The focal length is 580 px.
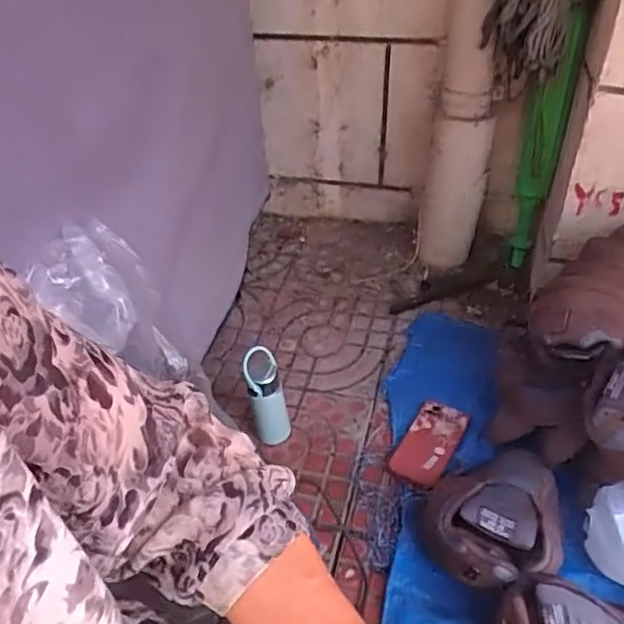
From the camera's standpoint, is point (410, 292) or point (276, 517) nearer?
point (276, 517)

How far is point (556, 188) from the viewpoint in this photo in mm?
1191

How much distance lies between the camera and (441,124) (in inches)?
47.16

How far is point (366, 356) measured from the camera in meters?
1.12

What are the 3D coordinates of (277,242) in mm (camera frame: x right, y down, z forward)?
(-88, -179, 1490)

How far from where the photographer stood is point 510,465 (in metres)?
0.84

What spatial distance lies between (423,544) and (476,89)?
86.3cm

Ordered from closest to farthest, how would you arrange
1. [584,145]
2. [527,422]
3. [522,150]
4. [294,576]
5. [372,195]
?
1. [294,576]
2. [527,422]
3. [584,145]
4. [522,150]
5. [372,195]

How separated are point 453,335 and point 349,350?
8.09 inches

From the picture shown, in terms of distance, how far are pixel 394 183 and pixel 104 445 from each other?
129.0 cm

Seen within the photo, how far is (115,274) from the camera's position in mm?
629

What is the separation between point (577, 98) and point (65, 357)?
106.4 cm

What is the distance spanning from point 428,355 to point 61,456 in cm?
91.9

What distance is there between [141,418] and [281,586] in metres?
0.11

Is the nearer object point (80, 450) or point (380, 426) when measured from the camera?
point (80, 450)

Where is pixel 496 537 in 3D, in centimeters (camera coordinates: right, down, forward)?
(22.3, 27.2, 70.1)

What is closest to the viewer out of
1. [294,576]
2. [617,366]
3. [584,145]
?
[294,576]

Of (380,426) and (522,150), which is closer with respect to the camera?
(380,426)

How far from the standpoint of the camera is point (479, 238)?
4.453 ft

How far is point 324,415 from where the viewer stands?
100.9 centimetres

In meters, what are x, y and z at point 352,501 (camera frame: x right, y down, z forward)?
(0.060, 0.282, 0.863)

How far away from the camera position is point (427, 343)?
1126 millimetres

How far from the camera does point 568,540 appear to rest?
82.5 cm
